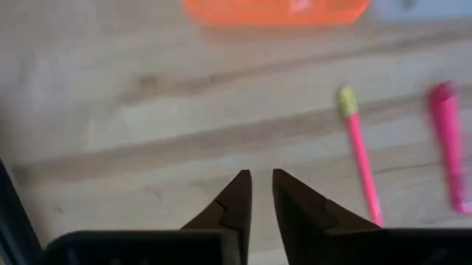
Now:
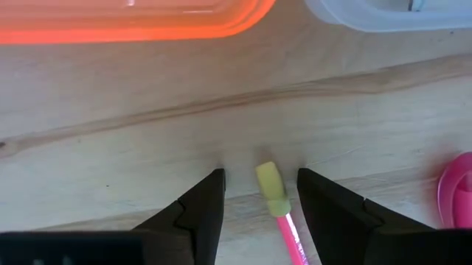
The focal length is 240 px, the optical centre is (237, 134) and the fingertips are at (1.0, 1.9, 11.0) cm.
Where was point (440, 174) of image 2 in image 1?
[432, 96]
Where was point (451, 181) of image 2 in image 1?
[438, 99]
